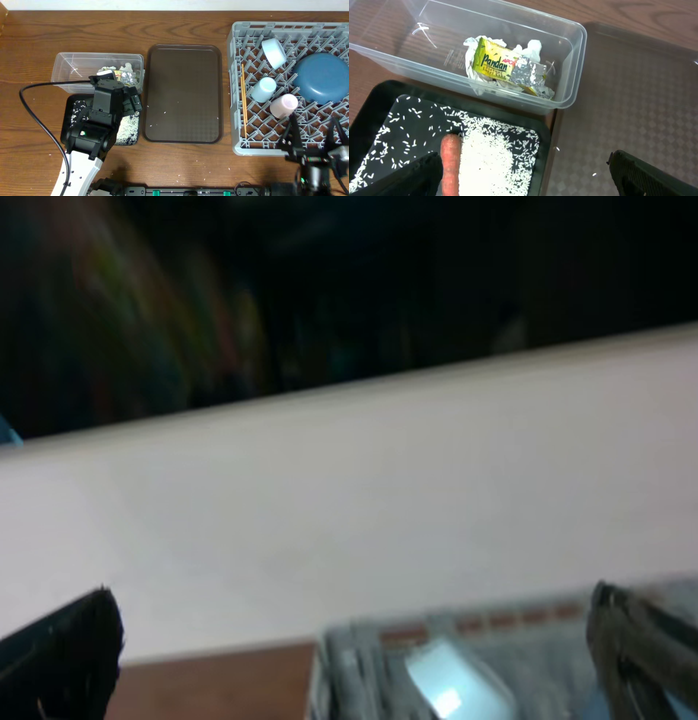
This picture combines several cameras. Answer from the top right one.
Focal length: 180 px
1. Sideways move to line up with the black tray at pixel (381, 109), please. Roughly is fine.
22 cm left
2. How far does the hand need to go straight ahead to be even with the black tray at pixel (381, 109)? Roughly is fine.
16 cm
